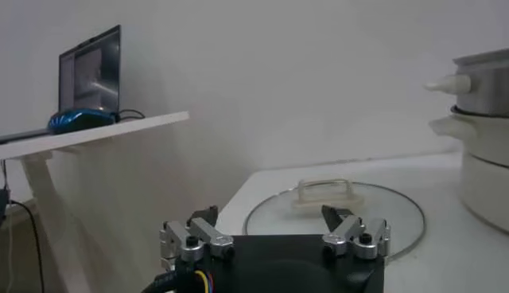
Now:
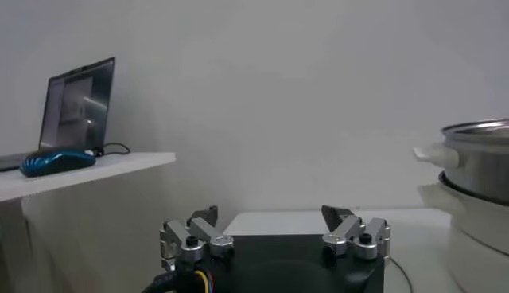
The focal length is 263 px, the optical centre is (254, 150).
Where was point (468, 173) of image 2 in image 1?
[481, 95]
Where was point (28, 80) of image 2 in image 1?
[39, 58]
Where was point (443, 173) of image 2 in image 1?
[455, 106]
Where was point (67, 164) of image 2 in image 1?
[87, 122]
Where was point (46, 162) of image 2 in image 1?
[69, 120]
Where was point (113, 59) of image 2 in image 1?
[118, 27]
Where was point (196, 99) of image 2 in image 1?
[204, 62]
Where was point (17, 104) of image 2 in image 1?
[32, 84]
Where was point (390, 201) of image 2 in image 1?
[403, 149]
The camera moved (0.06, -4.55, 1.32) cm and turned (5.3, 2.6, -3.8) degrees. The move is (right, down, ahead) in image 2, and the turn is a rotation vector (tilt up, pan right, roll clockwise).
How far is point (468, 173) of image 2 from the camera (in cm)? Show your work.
In image 1: (481, 95)
Lens distortion: small
With the camera's turn undone = (481, 95) rotated by (-5.3, -2.6, 3.8) degrees = (461, 135)
Disparity in y = 135 - 173 = -38 px
Pixels from centre = 135 - 150 = -15 px
Depth = (focal length · move down - pixels from centre · move ahead) / disparity = (263 · (-4.55) - (-15) · 1.32) / (-38) = (-1196.65 - (-19.8)) / (-38) = -1176.85 / (-38) = 31.0 cm
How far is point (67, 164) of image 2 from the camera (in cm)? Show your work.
In image 1: (87, 122)
Lens distortion: small
With the camera's turn undone = (87, 122) rotated by (-5.3, -2.6, 3.8) degrees = (73, 134)
Disparity in y = 134 - 164 = -30 px
Pixels from centre = 134 - 150 = -16 px
Depth = (focal length · move down - pixels from centre · move ahead) / disparity = (263 · (-4.55) - (-16) · 1.32) / (-30) = (-1196.65 - (-21.12)) / (-30) = -1175.53 / (-30) = 39.2 cm
